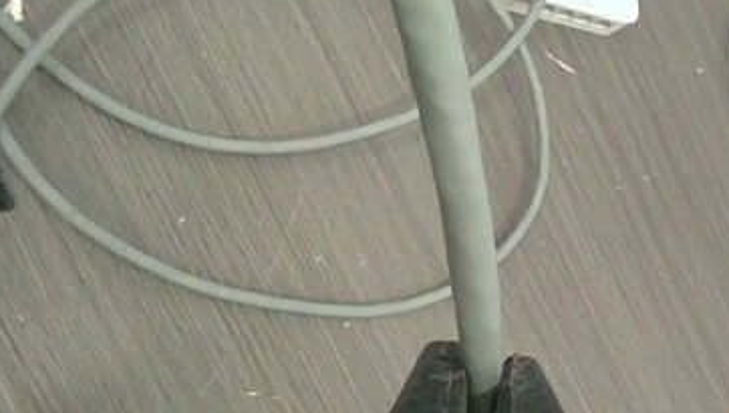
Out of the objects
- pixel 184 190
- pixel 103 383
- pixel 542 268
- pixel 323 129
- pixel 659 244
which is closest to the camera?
pixel 103 383

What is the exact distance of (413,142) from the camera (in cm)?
46.5

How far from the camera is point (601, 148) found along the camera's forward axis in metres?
0.52

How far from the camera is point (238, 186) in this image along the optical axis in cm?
41.9

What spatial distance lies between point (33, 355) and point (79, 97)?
0.362 ft

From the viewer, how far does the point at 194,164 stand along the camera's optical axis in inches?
16.23

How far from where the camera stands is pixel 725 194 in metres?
0.56

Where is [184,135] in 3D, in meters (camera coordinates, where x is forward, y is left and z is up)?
(0.409, 0.078, 0.031)

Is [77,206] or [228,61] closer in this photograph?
[77,206]

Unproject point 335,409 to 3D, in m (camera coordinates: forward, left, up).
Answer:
(0.415, 0.013, -0.097)

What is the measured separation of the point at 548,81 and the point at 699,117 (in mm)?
128

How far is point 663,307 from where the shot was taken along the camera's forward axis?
51.9 cm

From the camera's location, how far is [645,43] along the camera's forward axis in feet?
1.83

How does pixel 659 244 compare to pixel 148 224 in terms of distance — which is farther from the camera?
pixel 659 244

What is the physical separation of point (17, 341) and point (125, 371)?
0.140 ft

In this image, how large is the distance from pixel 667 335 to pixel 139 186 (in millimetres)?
318

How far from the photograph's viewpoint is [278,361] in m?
0.41

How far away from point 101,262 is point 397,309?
5.47 inches

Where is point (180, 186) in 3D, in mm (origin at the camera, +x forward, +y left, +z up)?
(408, 80, 8)

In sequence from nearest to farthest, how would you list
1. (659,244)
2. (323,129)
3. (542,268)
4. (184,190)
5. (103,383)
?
1. (103,383)
2. (184,190)
3. (323,129)
4. (542,268)
5. (659,244)

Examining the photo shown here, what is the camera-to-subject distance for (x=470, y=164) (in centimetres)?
10.6

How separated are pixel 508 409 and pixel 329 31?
1.212 feet

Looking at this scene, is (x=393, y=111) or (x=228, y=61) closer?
(x=228, y=61)
